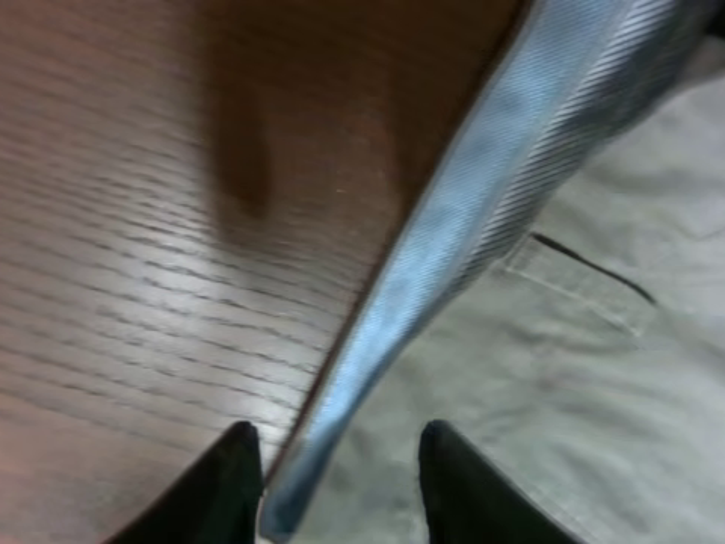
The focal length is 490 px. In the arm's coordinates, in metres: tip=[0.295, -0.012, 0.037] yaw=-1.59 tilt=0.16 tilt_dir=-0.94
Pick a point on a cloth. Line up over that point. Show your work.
Cloth: at (624, 378)
Spot straight below the gripper: (315, 329)
Error right in the image ≈ 0.102 m
Error up in the image ≈ -0.023 m
Image right, in the arm's axes = (cos(yaw), sin(yaw)) = (cos(-1.59), sin(-1.59)) = (-0.019, -1.000)
Image up, in the arm's axes = (-sin(yaw), cos(yaw)) = (1.000, -0.019)
Move = error right × image right + error up × image up = 0.102 × (-0.019, -1.000) + (-0.023) × (1.000, -0.019) = (-0.025, -0.102) m
Target = tip + move = (0.295, -0.012) + (-0.025, -0.102) = (0.270, -0.114) m
Distance to move = √((-0.025)² + (-0.102)²) = 0.105 m
Lined up before moving (within 0.02 m)? 0.105 ≥ 0.02, so no
